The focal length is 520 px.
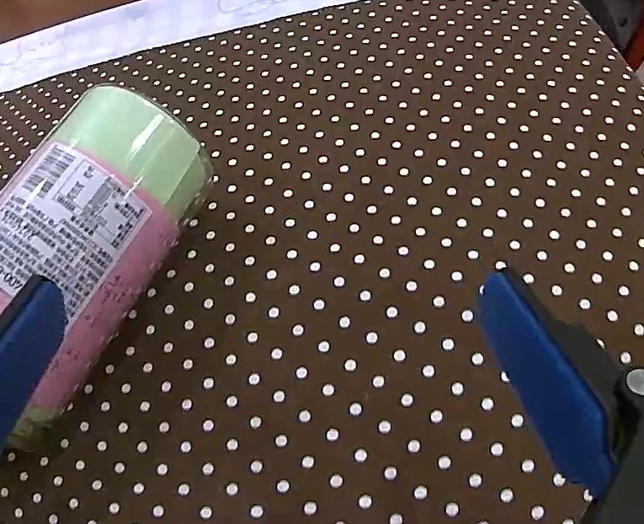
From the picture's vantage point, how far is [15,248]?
0.148 meters

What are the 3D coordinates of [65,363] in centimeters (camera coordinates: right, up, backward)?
(-8.3, -3.8, -15.7)

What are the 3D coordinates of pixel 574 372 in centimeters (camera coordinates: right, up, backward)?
(4.3, -2.1, -8.2)

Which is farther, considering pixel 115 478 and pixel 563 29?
pixel 563 29

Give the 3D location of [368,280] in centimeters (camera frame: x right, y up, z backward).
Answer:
(1.8, -0.7, -19.8)

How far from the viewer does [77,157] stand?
163mm

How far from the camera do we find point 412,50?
0.866 ft

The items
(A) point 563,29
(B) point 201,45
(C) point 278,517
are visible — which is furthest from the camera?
(B) point 201,45

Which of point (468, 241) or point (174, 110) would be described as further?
point (174, 110)

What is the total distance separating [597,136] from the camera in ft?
0.691

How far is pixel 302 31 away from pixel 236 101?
0.067 metres

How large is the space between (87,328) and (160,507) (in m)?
0.069

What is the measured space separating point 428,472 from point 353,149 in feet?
0.474

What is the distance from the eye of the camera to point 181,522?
160mm

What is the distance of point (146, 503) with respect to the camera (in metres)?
0.164

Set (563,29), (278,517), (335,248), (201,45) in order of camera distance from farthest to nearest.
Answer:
(201,45) → (563,29) → (335,248) → (278,517)

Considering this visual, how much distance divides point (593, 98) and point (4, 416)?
25.9cm

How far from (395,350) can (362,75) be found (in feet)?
0.497

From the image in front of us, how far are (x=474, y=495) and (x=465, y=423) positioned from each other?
2.5 centimetres

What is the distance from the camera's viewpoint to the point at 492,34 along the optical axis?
25.9 centimetres

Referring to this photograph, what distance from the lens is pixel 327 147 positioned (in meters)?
0.238

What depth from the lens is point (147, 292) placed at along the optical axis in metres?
0.211

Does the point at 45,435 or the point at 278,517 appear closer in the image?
the point at 278,517
